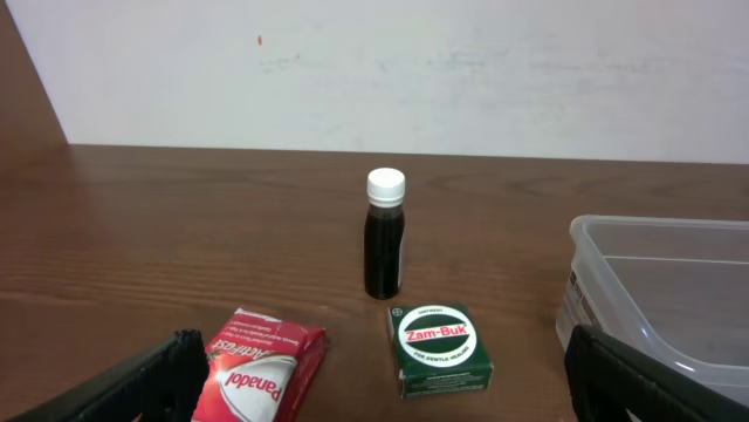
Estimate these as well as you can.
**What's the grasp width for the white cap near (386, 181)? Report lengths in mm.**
approx. 28 mm

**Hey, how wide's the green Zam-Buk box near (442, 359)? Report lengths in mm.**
approx. 62 mm

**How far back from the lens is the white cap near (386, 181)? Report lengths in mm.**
approx. 290 mm

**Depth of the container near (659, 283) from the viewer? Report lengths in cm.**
approx. 30 cm

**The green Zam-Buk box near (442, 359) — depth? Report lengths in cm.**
approx. 26 cm

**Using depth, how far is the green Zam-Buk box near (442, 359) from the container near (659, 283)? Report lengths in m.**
approx. 0.19 m

